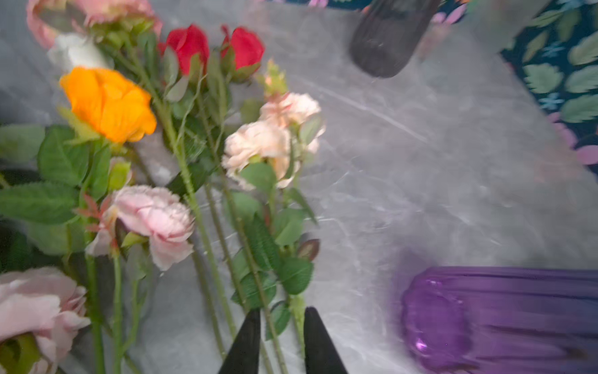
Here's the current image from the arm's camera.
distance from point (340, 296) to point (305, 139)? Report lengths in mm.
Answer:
About 150mm.
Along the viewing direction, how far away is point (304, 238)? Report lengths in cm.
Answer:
Roughly 24.0cm.
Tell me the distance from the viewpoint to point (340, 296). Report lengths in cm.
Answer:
Approximately 22.7cm.
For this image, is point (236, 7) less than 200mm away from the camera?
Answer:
Nope
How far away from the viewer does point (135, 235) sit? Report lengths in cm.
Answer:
15.6cm or so.
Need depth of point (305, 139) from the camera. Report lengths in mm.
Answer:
About 215mm from the camera.
